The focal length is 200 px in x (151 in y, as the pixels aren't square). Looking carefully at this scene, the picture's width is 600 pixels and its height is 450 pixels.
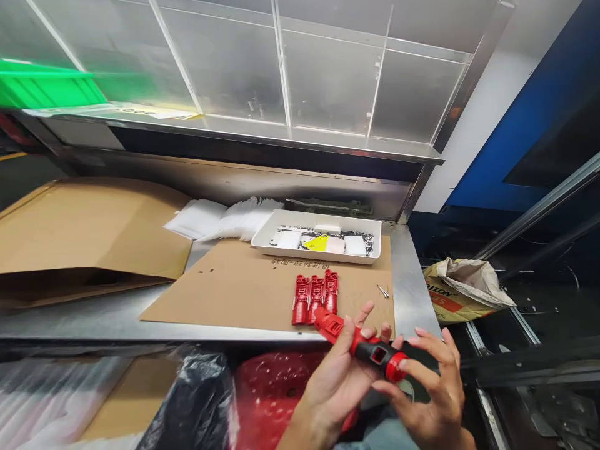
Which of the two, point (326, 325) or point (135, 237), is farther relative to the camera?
point (135, 237)

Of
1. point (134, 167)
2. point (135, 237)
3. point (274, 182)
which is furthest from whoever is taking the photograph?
point (134, 167)

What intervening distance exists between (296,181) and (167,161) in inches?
17.59

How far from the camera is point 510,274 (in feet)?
3.308

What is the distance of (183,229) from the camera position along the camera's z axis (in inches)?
30.69

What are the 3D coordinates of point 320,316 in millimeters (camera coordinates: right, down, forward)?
(32, 181, 316)

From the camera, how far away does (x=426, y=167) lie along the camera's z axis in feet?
1.759

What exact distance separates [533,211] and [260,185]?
39.32 inches

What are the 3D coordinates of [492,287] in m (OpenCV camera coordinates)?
(0.875, 0.393, 0.728)

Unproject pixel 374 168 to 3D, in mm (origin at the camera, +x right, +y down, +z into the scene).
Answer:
(351, -373, 942)

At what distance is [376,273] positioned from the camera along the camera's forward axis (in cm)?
59.0

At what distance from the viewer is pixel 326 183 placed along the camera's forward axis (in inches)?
29.07

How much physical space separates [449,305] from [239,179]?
1.194 m

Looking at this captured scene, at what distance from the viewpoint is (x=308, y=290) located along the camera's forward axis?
569 mm

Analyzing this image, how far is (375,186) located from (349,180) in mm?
100

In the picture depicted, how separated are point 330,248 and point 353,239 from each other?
0.090 m

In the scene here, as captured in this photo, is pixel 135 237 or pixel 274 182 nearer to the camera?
pixel 135 237

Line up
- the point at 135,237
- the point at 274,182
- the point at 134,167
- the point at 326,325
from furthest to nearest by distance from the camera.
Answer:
the point at 134,167 > the point at 274,182 > the point at 135,237 > the point at 326,325

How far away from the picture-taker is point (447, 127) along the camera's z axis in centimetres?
44.6

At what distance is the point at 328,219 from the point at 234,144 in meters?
0.815

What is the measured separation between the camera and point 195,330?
0.549 metres

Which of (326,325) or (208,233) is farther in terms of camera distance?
(208,233)

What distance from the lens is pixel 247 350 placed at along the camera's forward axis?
0.677m
